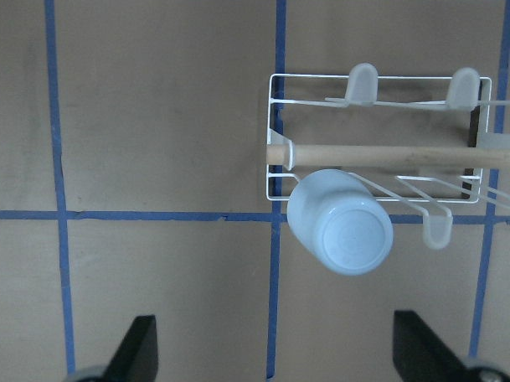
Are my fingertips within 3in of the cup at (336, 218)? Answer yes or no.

no

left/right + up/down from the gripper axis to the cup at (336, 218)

2.0in to the right; 0.8in up

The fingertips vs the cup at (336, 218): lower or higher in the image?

lower

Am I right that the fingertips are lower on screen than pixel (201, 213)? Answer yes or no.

yes

